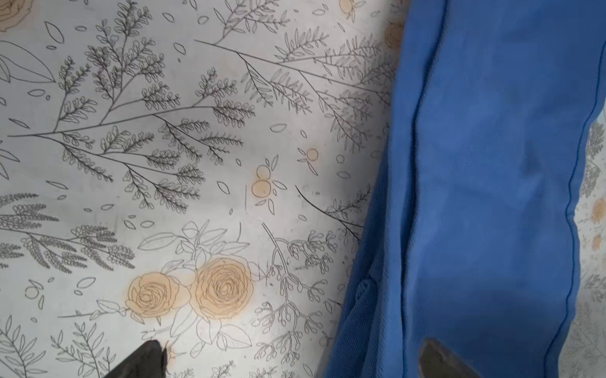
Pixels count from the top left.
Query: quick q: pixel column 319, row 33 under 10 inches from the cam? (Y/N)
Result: Y.
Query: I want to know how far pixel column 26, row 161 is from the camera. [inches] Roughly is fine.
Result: 5 inches.
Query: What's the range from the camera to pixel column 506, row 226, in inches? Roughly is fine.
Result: 9 inches.
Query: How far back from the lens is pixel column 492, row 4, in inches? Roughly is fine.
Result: 8 inches.
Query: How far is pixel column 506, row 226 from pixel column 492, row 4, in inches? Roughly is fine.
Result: 6 inches.
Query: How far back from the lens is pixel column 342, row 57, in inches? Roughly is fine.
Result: 7 inches.
